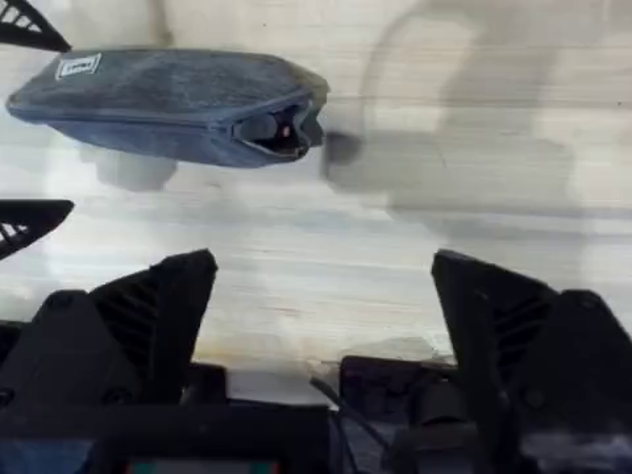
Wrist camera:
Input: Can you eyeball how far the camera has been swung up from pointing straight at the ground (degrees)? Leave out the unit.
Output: 23
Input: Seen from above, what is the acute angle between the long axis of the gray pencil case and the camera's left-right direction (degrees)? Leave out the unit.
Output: 5
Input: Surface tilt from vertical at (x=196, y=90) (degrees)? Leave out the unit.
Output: 47
